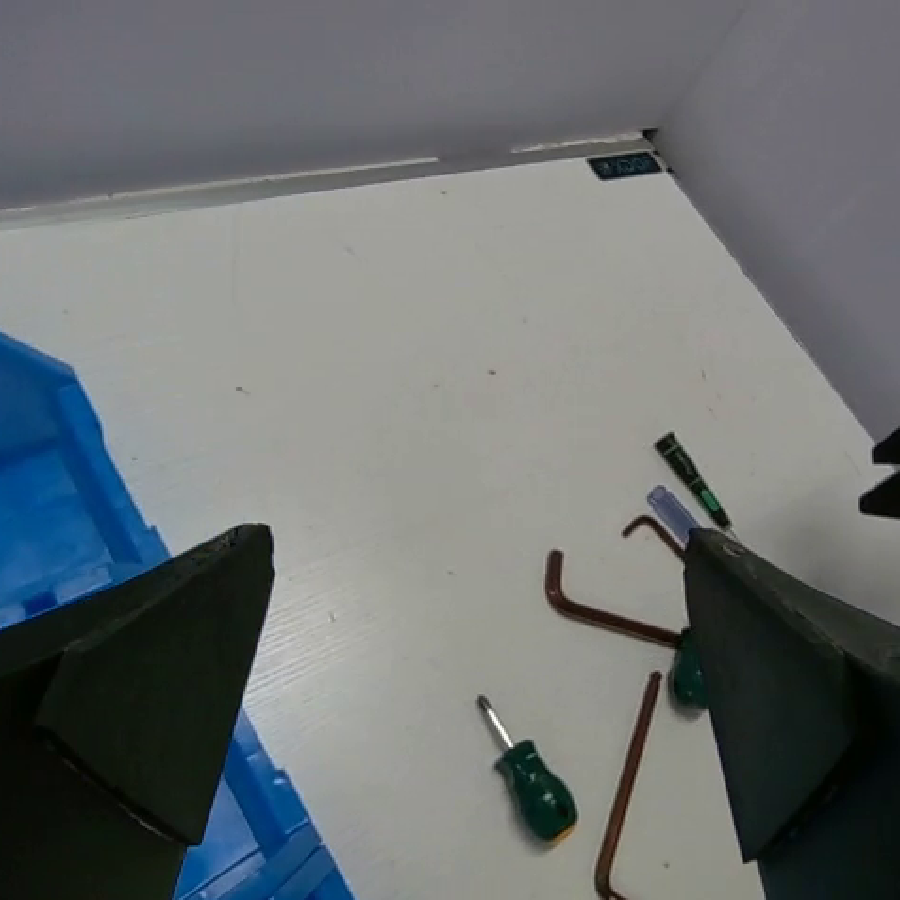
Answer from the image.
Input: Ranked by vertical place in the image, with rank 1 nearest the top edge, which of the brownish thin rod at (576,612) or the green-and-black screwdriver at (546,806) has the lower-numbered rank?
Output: the brownish thin rod
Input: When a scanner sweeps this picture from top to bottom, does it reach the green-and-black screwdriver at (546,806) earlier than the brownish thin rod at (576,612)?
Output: no
